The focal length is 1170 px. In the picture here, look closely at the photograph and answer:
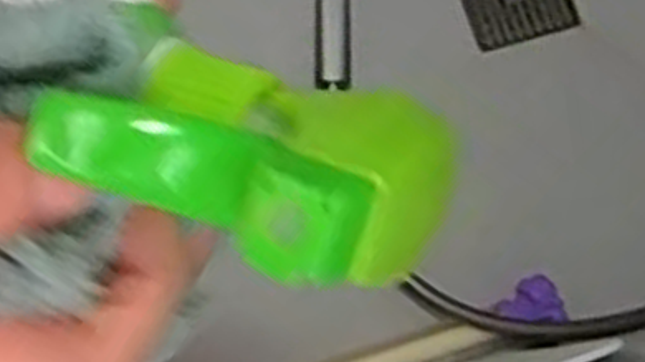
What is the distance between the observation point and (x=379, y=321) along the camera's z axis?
100.9cm

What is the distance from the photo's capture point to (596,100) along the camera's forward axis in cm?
112.9

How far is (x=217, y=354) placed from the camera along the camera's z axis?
0.994m

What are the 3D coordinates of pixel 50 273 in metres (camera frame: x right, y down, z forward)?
(-0.046, 0.016, 0.193)

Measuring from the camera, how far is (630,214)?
1113 millimetres

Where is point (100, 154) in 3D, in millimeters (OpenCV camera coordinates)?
(-37, -4, 193)

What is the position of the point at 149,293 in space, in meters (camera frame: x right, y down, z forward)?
(-0.032, 0.021, 0.213)

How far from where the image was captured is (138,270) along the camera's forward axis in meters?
0.213

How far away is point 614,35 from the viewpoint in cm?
112.5

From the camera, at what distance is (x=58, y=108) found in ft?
0.629

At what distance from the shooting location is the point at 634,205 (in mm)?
1113

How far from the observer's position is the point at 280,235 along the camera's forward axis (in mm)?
174
